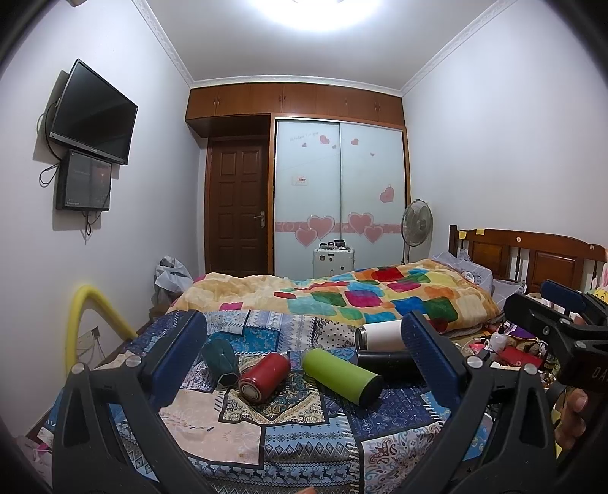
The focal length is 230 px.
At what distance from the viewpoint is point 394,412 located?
296mm

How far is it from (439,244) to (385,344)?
178.4cm

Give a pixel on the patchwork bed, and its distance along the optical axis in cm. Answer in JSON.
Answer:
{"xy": [243, 425], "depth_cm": 26.9}

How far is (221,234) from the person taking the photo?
2.877m

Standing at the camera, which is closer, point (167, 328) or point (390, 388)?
point (390, 388)

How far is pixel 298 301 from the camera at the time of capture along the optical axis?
885mm

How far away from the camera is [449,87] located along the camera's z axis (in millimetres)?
1373

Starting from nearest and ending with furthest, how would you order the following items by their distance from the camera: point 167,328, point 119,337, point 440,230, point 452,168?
point 167,328
point 119,337
point 452,168
point 440,230

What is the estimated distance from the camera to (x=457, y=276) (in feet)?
3.719

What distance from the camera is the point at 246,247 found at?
2916 mm

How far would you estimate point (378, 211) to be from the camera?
2397 mm

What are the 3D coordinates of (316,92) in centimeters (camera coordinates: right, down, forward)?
(13.5, -167.9, 218.4)

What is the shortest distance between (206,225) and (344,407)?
2895 mm

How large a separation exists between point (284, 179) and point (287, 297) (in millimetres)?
1662

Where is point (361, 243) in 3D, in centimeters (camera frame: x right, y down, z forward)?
(60.7, -2.0, 240.8)

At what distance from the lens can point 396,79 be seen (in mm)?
1972

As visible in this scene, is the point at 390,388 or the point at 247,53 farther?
the point at 247,53

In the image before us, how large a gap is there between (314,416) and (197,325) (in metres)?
0.325
